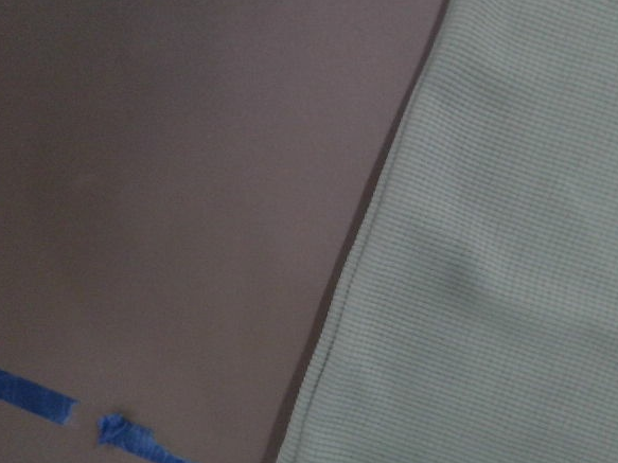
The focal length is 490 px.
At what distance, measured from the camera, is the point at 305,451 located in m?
0.162

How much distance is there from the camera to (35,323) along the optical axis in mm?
167

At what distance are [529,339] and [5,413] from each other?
17.9 centimetres

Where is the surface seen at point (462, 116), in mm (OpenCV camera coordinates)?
(52, -39, 169)

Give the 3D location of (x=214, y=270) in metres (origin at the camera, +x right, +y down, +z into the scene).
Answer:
(-0.032, 0.013, 0.168)

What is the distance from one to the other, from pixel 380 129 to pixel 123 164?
0.088 metres

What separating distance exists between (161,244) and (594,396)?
15.6cm

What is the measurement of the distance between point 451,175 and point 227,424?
114 mm

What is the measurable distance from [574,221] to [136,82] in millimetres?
156

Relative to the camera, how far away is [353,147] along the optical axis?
0.169 meters

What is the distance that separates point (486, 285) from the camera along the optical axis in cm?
16.6

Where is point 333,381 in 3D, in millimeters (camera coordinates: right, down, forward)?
(8, 50, 164)

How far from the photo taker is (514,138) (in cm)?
16.8

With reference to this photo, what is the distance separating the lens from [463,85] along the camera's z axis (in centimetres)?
16.8

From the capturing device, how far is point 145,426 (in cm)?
16.7

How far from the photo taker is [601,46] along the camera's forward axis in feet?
0.548

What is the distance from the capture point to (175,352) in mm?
167

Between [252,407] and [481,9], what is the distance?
0.511 ft
